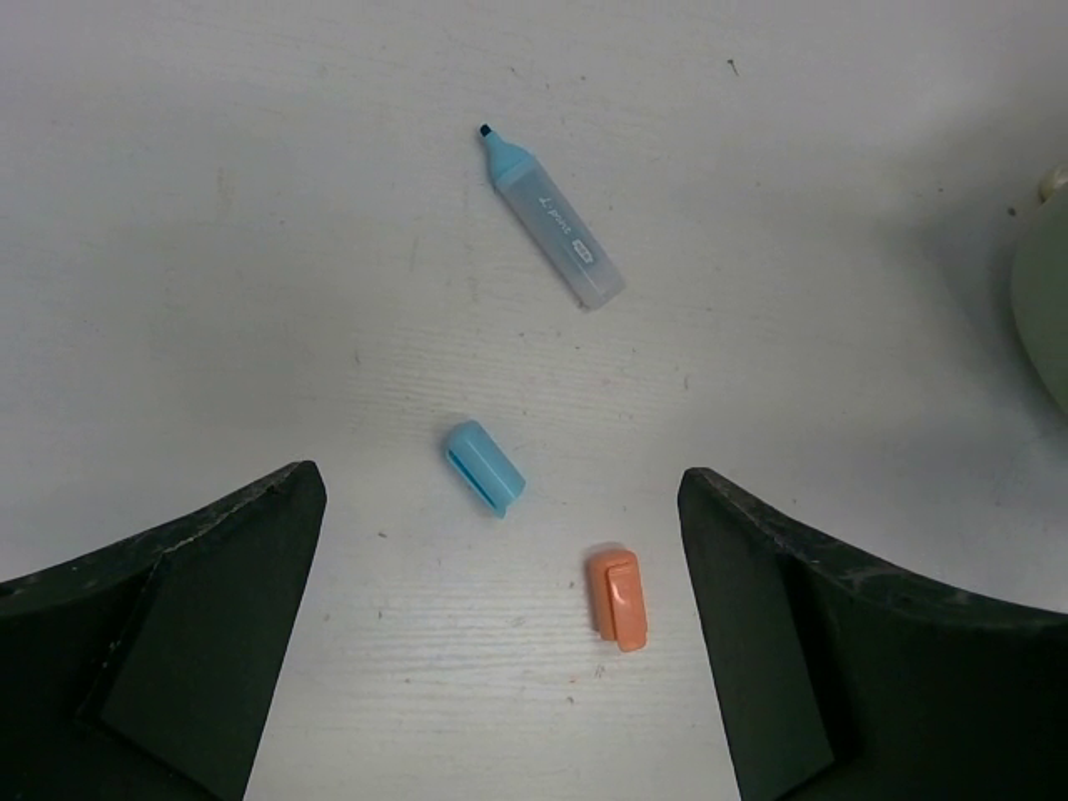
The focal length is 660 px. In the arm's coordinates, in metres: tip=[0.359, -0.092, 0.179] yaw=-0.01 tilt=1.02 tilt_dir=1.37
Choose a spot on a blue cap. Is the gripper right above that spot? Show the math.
Blue cap: at (481, 464)
Spot straight below the gripper: (413, 478)
Gap right in the image ≈ 0.028 m
Gap up in the image ≈ 0.006 m
Image right, in the arm's axes = (cos(yaw), sin(yaw)) = (cos(-0.01), sin(-0.01)) = (1.000, -0.010)
Image up, in the arm's axes = (-sin(yaw), cos(yaw)) = (0.010, 1.000)
Move = gap right * image right + gap up * image up = 0.028 * (1.000, -0.010) + 0.006 * (0.010, 1.000) = (0.028, 0.006) m
Goal = tip + move = (0.359, -0.092) + (0.028, 0.006) = (0.387, -0.086) m
Distance to move = sqrt(0.028^2 + 0.006^2) = 0.029 m
Lined up (within 0.02 m)? 0.029 >= 0.02, so no
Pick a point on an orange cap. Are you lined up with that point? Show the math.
Orange cap: at (618, 596)
Spot straight below the gripper: (413, 478)
Gap right in the image ≈ 0.096 m
Gap up in the image ≈ -0.056 m
Image right, in the arm's axes = (cos(yaw), sin(yaw)) = (cos(-0.01), sin(-0.01)) = (1.000, -0.010)
Image up, in the arm's axes = (-sin(yaw), cos(yaw)) = (0.010, 1.000)
Move = gap right * image right + gap up * image up = 0.096 * (1.000, -0.010) + (-0.056) * (0.010, 1.000) = (0.095, -0.057) m
Goal = tip + move = (0.359, -0.092) + (0.095, -0.057) = (0.454, -0.149) m
Distance to move = sqrt(0.095^2 + (-0.057)^2) = 0.111 m
Lined up (within 0.02 m)? 0.111 >= 0.02, so no
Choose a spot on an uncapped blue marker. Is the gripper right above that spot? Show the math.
Uncapped blue marker: at (551, 217)
Spot straight below the gripper: (413, 478)
Gap right in the image ≈ 0.061 m
Gap up in the image ≈ 0.125 m
Image right, in the arm's axes = (cos(yaw), sin(yaw)) = (cos(-0.01), sin(-0.01)) = (1.000, -0.010)
Image up, in the arm's axes = (-sin(yaw), cos(yaw)) = (0.010, 1.000)
Move = gap right * image right + gap up * image up = 0.061 * (1.000, -0.010) + 0.125 * (0.010, 1.000) = (0.062, 0.124) m
Goal = tip + move = (0.359, -0.092) + (0.062, 0.124) = (0.421, 0.032) m
Distance to move = sqrt(0.062^2 + 0.124^2) = 0.139 m
Lined up (within 0.02 m)? 0.139 >= 0.02, so no
